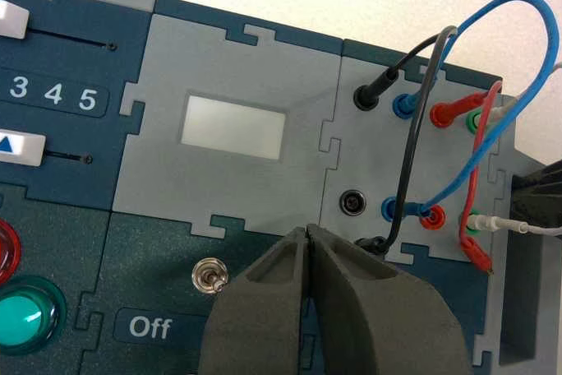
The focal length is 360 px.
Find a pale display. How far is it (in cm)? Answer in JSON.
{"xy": [233, 126], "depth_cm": 17.4}
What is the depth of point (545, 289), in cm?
19.4
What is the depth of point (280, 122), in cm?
17.8
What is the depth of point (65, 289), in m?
0.153
